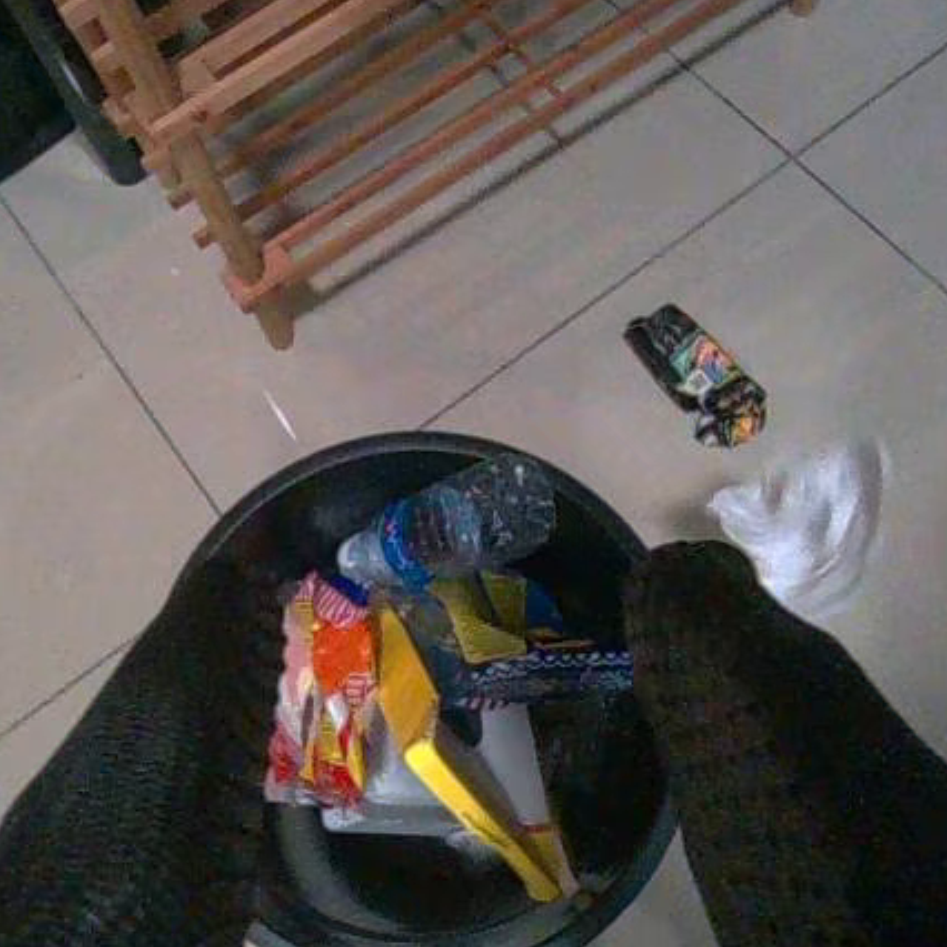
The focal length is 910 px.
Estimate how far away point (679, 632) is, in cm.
8.8
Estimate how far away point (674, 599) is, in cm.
9.1
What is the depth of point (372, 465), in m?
0.461
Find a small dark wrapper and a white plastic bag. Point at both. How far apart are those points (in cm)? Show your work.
Small dark wrapper: at (703, 379), depth ≈ 67.1 cm
White plastic bag: at (808, 519), depth ≈ 65.5 cm
Difference in the image plane ≈ 12.6 cm
Depth difference = 67.1 - 65.5 = 1.6 cm
Distance = sqrt(difference in the image plane^2 + depth difference^2) = sqrt(12.6^2 + 1.6^2) = 12.7 cm
